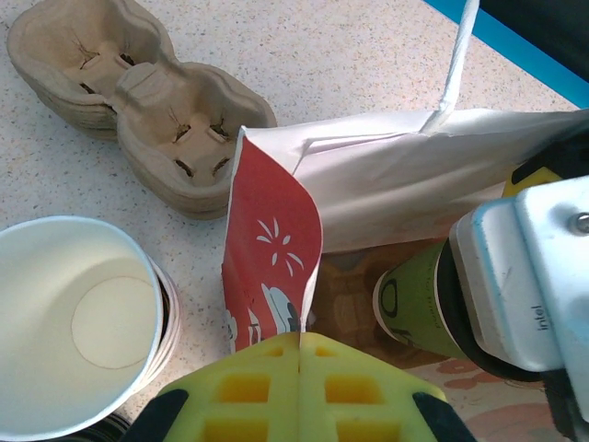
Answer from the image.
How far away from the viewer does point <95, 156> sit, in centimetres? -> Approximately 34.1 centimetres
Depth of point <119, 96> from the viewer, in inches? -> Approximately 10.6 inches
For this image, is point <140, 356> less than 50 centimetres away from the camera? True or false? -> True
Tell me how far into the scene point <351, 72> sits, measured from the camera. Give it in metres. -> Approximately 0.428 metres
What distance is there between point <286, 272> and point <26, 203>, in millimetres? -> Approximately 324 millimetres
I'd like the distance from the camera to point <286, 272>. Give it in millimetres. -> Approximately 99 millimetres
